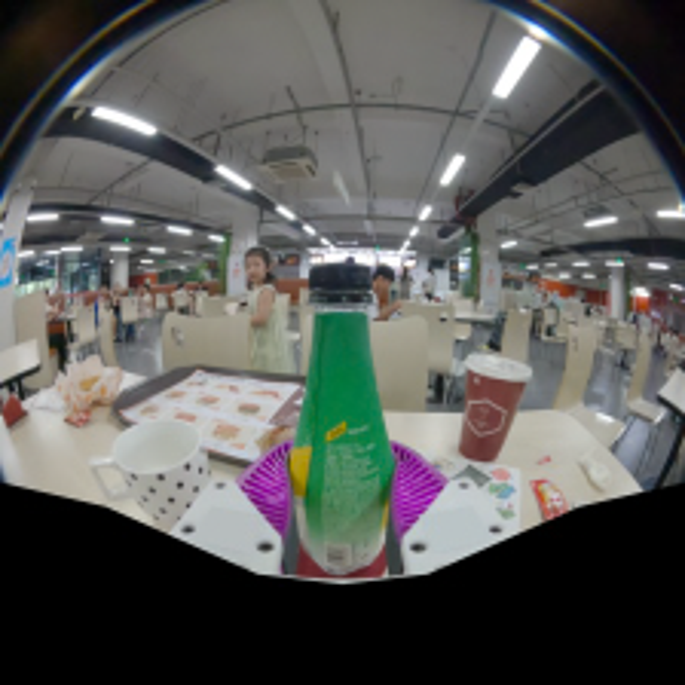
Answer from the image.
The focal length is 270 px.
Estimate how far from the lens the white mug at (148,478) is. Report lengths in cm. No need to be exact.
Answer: Around 13 cm
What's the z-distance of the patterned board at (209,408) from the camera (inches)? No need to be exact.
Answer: Around 16 in
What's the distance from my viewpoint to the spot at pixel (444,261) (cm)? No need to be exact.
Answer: Around 705 cm
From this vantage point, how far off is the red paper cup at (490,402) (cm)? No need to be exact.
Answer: Around 26 cm
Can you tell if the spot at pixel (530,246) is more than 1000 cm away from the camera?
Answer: No
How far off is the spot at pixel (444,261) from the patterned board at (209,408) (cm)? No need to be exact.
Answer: Around 772 cm
